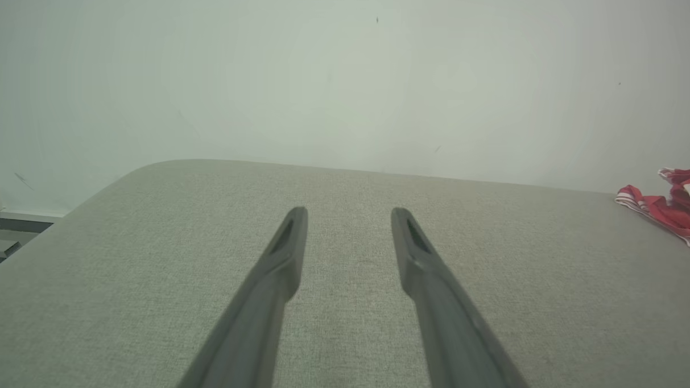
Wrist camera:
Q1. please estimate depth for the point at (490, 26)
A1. The camera is 56.3 cm from the point at (490, 26).

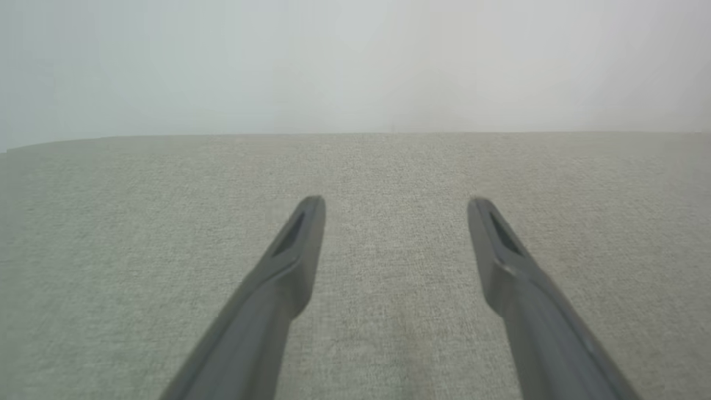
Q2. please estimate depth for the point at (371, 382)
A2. The camera is 15.1 cm from the point at (371, 382).

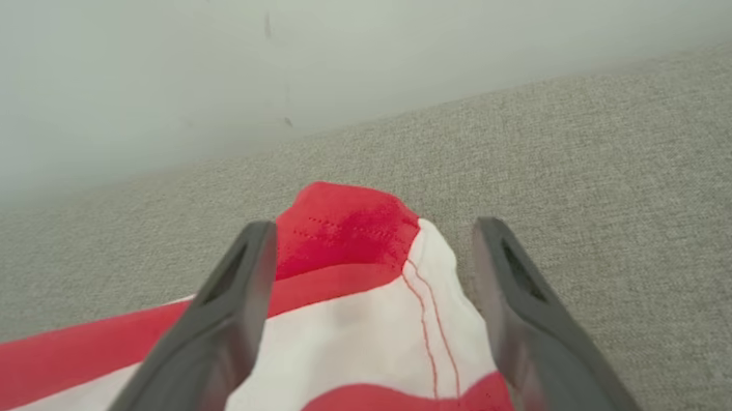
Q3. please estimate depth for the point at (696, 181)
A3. The camera is 16.4 cm from the point at (696, 181).

